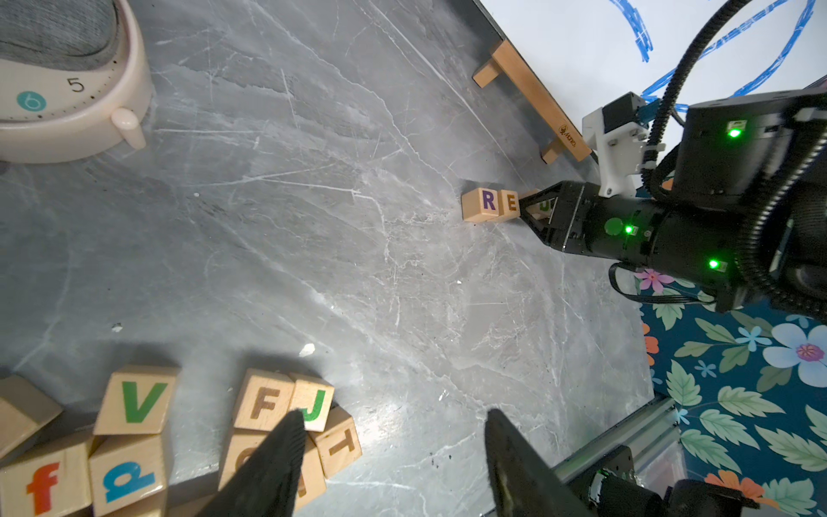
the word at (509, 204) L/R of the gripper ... right
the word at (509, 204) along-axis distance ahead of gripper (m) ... 0.274
